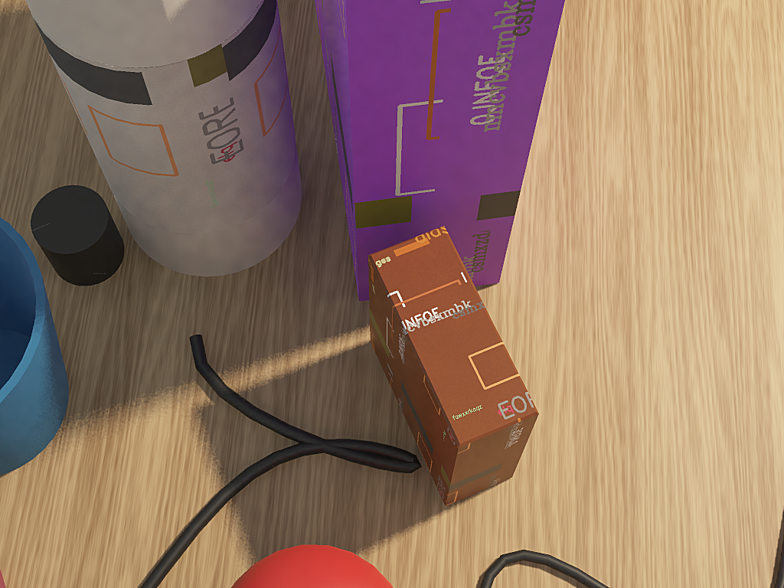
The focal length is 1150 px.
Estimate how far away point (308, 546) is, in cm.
39.0
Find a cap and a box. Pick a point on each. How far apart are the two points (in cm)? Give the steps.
Cap: at (77, 235), depth: about 44.9 cm
Box: at (447, 365), depth: about 37.4 cm
Difference in the image plane: about 14.8 cm
Depth difference = 44.9 - 37.4 = 7.5 cm
Straight-line distance = sqrt(difference in the image plane^2 + depth difference^2) = sqrt(14.8^2 + 7.5^2) = 16.6 cm
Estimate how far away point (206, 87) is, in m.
0.36
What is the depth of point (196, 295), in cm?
47.3
